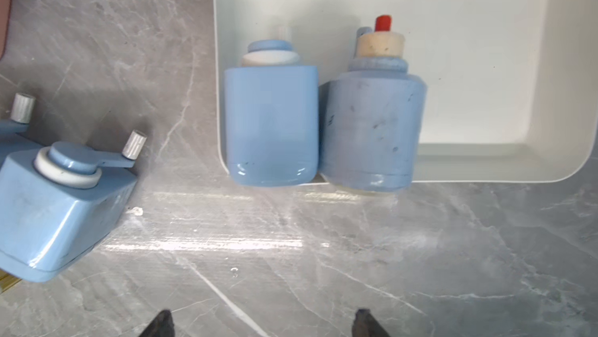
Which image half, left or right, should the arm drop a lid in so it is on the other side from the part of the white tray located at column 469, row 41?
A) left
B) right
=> A) left
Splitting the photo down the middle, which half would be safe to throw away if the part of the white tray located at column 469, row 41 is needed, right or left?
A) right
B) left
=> B) left
